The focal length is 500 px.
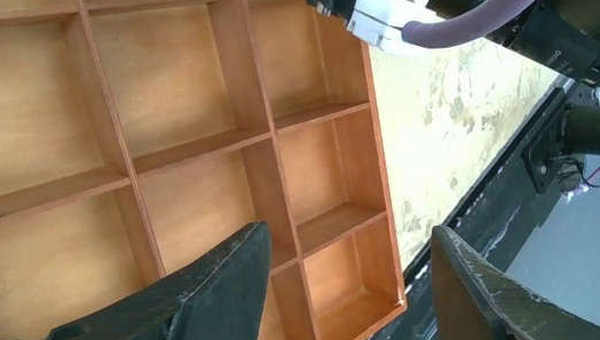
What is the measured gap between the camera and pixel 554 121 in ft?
1.920

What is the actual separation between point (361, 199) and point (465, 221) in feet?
0.590

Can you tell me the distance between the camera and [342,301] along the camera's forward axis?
40.5 centimetres

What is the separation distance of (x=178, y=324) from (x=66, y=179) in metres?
0.223

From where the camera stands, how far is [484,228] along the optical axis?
0.529 m

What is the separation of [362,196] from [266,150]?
0.327 feet

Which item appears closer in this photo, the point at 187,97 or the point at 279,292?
the point at 187,97

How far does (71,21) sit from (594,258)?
0.763 meters

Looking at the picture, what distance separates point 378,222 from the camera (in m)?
0.375

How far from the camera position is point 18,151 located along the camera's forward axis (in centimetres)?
27.2

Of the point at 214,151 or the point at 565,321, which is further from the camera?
the point at 214,151

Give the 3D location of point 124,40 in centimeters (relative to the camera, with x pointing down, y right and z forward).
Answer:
(-7.4, -9.8, 29.5)

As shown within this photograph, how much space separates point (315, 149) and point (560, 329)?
12.24 inches

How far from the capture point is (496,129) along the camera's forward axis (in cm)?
53.1

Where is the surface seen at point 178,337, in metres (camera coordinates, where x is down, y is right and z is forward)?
(0.026, -0.019, 0.082)

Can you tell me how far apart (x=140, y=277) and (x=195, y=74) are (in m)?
0.128

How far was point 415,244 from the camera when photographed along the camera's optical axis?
1.543 ft

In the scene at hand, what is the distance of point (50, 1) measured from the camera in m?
0.272

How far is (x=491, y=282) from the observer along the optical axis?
0.093 metres

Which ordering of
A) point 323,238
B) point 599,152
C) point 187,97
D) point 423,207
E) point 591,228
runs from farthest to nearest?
1. point 591,228
2. point 599,152
3. point 423,207
4. point 323,238
5. point 187,97

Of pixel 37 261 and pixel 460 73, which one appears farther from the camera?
pixel 460 73

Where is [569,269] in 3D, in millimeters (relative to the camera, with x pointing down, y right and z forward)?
(145, 389, 669)

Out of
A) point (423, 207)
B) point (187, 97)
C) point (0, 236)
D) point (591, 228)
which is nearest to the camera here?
point (0, 236)
